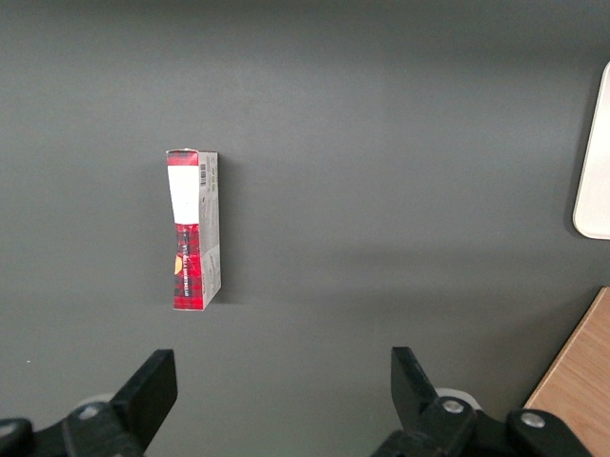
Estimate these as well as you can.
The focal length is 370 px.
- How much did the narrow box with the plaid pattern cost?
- Can't tell from the photo.
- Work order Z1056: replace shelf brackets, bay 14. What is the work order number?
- Z1056
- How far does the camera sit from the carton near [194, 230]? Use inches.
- 17.7 in
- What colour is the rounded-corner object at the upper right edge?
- White
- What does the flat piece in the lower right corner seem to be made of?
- It seems to be made of wood or a wood-look board.
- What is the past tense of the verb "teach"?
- Taught
